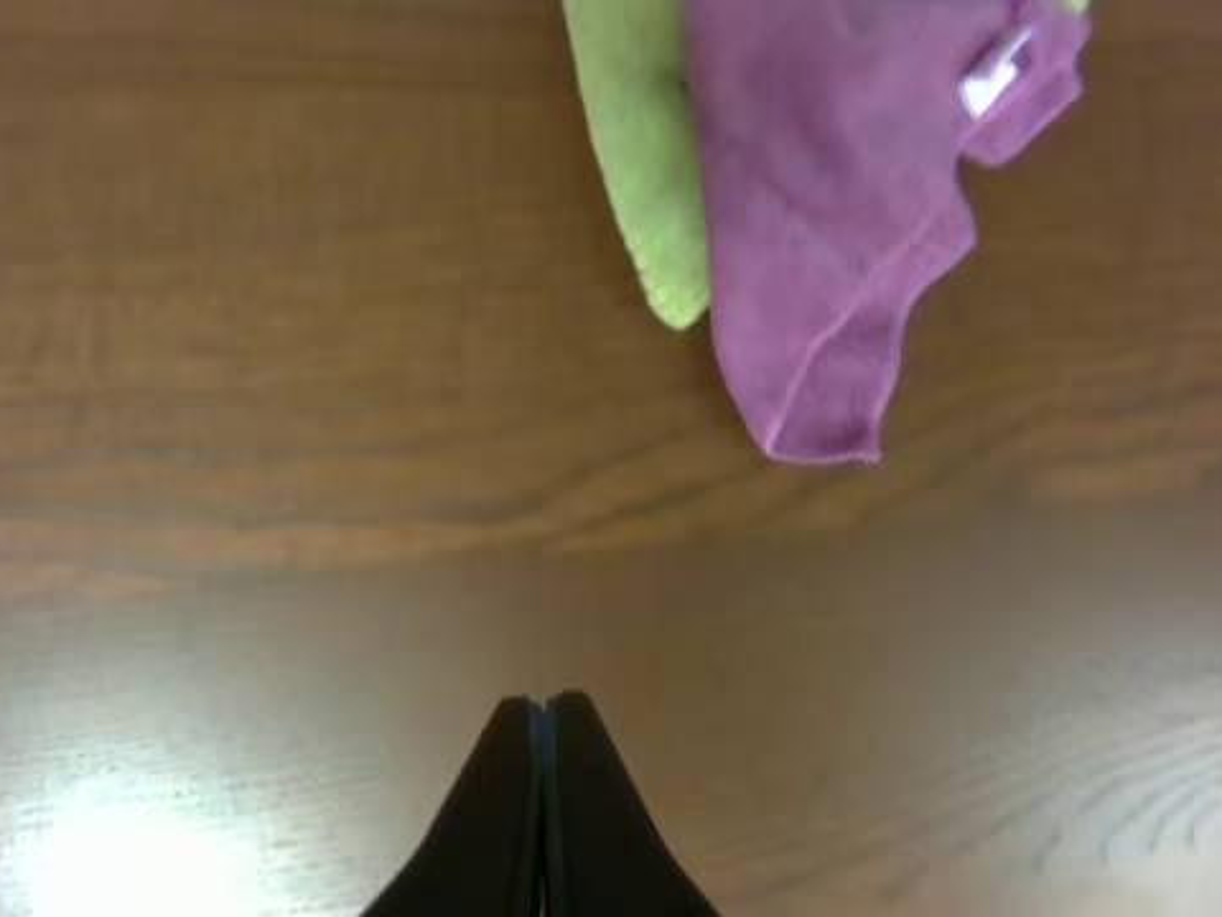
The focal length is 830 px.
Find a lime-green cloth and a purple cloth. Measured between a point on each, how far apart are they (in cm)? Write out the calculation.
Lime-green cloth: pixel (642, 159), depth: about 31.0 cm
Purple cloth: pixel (849, 205), depth: about 30.9 cm
Offset across the image: about 7.9 cm
Depth offset = 31.0 - 30.9 = 0.1 cm
Distance = sqrt(offset across the image^2 + depth offset^2) = sqrt(7.9^2 + 0.1^2) = 7.9 cm
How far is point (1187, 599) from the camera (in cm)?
40.8
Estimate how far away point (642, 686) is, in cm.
36.0
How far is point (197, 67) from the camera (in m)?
0.319
